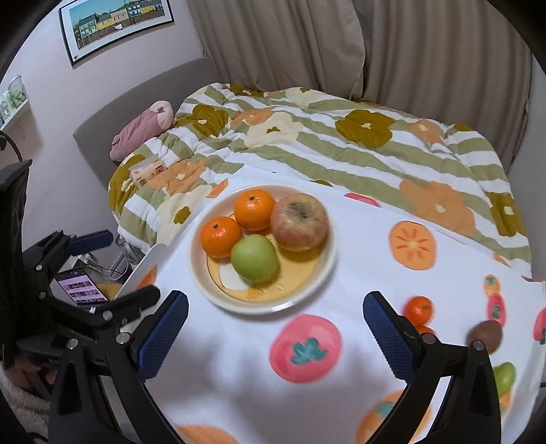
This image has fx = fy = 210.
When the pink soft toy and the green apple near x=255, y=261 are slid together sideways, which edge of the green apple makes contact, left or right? left
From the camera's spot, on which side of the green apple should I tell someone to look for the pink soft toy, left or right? left
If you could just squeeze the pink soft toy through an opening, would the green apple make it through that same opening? yes
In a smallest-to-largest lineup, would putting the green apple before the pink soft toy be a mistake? no
